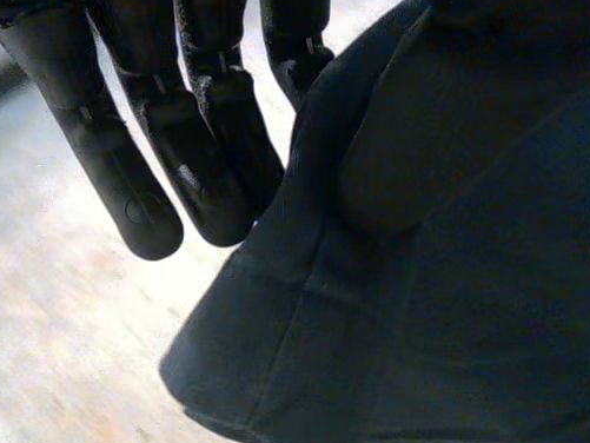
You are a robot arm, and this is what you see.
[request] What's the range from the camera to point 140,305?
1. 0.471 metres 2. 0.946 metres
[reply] 2.
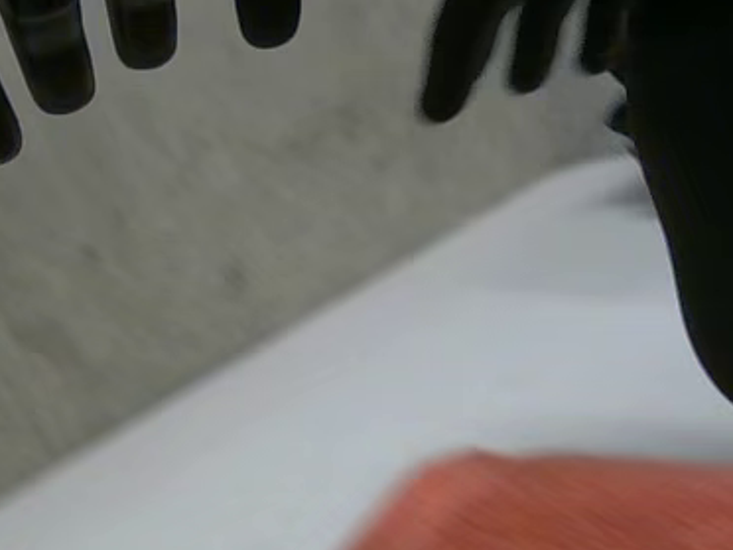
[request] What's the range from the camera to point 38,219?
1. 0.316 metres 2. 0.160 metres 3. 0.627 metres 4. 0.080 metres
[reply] 3.
